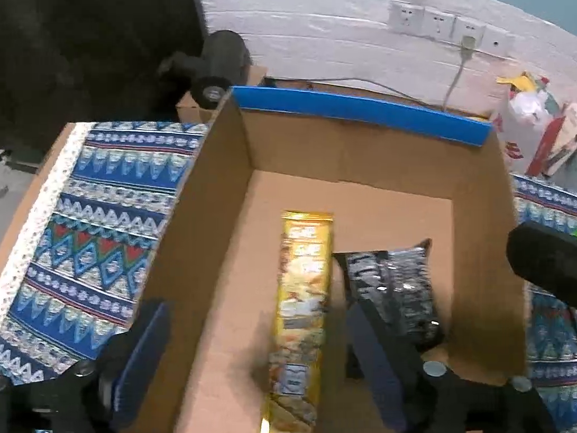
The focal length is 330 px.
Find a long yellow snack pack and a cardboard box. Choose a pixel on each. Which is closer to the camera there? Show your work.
Long yellow snack pack: at (287, 429), depth ≈ 19.3 cm
Cardboard box: at (393, 185), depth ≈ 30.0 cm
Compare the depths: 19.3 < 30.0
Closer to the camera: long yellow snack pack
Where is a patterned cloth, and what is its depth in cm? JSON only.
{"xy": [79, 292], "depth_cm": 30.3}
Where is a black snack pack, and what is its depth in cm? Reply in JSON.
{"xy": [393, 280], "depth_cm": 23.6}
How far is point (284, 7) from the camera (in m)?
0.705
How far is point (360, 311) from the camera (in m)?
0.096
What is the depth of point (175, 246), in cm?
20.8
